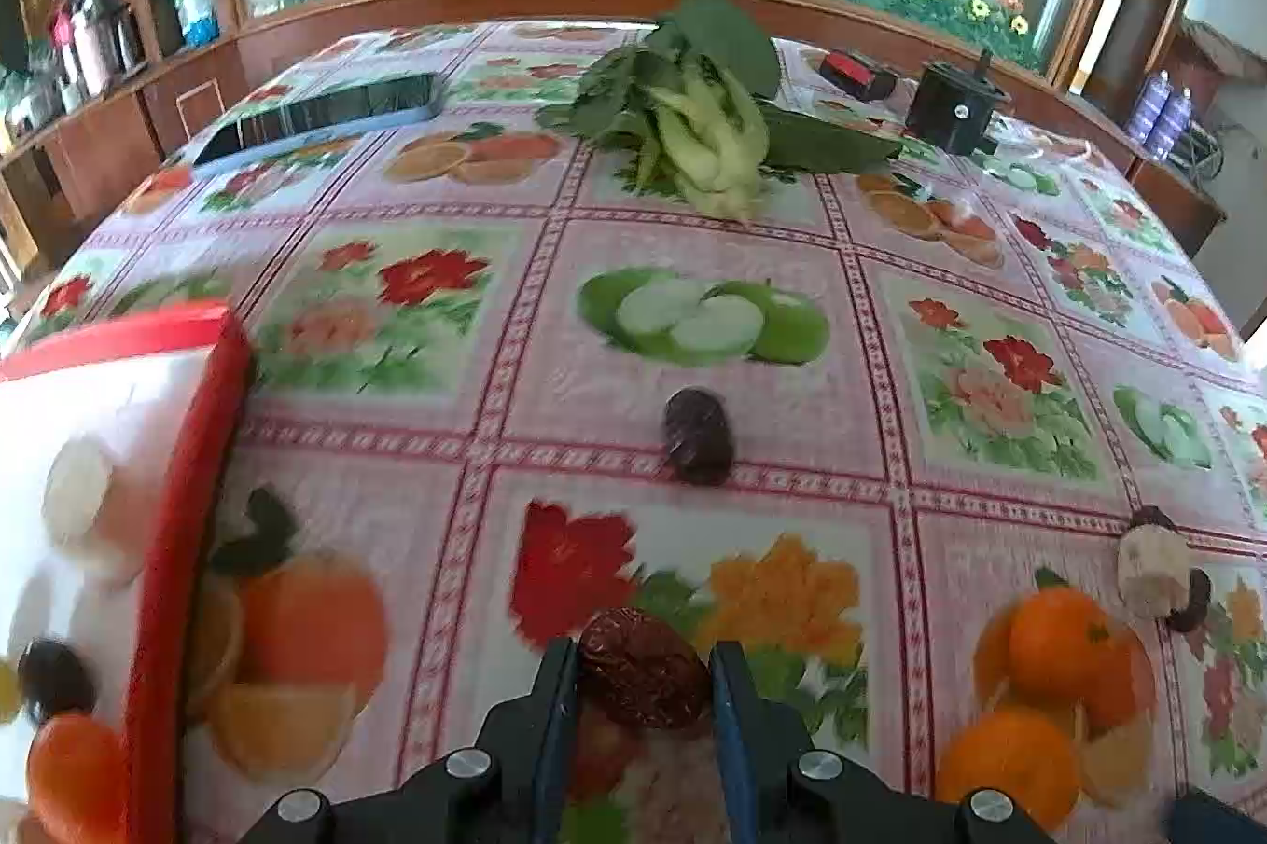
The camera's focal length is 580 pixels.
The 3D distance between the black box seen at (x=955, y=105) and the dark date seen at (x=699, y=436) comes to 35.7 centimeters.
The physical width of the dark date seen at (x=699, y=436) comes out to 1.9 centimeters.
The distance from the camera to the black box is 28.3 centimeters.
The wrinkled red date seen at (x=647, y=670) and the red-rimmed white tray seen at (x=186, y=530) sit about 12.2 centimeters from each other.
Measured across, the wrinkled red date seen at (x=647, y=670) comes to 3.1 centimeters.
The distance from the camera to the dark date seen at (x=699, y=436) is 14.5 centimeters.
